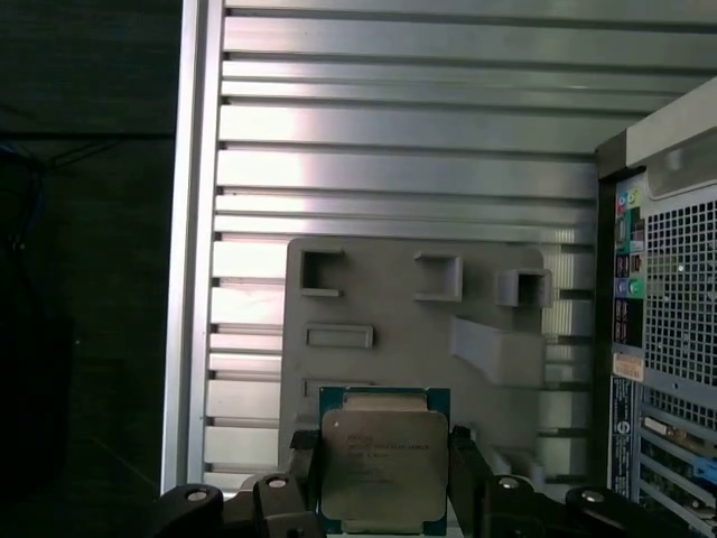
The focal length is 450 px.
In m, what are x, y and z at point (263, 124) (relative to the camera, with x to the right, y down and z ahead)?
(-0.081, -0.130, 0.388)

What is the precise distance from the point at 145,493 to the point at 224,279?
43.97 inches

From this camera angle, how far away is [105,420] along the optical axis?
1.213 meters

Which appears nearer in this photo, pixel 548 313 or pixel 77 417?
pixel 548 313

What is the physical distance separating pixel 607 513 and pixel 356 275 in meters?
0.288

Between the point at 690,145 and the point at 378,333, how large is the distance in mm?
254

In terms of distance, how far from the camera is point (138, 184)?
1241 millimetres

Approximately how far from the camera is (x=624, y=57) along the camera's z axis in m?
0.388

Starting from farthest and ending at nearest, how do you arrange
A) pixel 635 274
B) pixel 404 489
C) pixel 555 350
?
pixel 555 350 > pixel 635 274 > pixel 404 489

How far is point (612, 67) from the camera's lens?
388mm

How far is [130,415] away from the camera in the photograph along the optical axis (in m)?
1.213

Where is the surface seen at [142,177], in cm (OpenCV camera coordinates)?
(-59.9, -27.0, 124.1)

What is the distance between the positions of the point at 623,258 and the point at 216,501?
0.357 metres

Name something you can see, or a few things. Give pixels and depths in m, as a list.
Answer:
- cpu [381, 447]: 0.149 m
- grey fixture tray [370, 290]: 0.376 m

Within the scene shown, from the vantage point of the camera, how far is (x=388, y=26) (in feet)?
1.279

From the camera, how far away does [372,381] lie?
0.366 m

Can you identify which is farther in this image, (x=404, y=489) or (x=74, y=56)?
(x=74, y=56)

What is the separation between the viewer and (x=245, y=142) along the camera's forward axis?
1.275 ft
